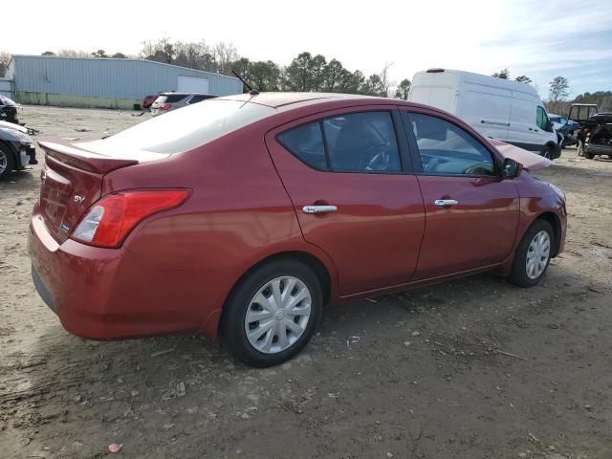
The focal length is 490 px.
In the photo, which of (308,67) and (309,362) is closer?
(309,362)

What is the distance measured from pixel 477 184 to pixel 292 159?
5.93 feet

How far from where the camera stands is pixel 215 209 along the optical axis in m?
2.60

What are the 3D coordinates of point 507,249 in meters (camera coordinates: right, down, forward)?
(1.81, 0.18, 4.41)

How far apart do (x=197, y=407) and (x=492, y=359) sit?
2.02m

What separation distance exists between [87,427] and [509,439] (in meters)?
2.16

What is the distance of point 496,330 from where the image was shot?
384 cm

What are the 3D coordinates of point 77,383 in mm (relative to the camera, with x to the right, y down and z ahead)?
(-1295, 877, 2781)

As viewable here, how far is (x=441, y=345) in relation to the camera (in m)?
3.53

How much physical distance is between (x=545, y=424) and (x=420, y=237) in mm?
1417

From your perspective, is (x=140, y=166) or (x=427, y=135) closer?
(x=140, y=166)

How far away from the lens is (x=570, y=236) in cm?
684

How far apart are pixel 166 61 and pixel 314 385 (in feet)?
239

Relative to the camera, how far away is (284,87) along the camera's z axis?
159 feet

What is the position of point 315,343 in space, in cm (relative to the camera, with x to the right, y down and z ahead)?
(6, 80, 343)

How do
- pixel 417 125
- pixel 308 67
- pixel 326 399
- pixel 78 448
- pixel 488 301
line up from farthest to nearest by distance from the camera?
pixel 308 67, pixel 488 301, pixel 417 125, pixel 326 399, pixel 78 448

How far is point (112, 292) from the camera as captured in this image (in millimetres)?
2420

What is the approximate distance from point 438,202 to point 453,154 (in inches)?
24.2

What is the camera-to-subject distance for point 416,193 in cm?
350

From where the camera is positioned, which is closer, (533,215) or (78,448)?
(78,448)

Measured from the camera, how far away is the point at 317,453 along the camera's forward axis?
7.78 ft

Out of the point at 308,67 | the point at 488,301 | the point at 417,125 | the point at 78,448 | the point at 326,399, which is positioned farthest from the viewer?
the point at 308,67

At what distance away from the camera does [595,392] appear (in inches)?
121
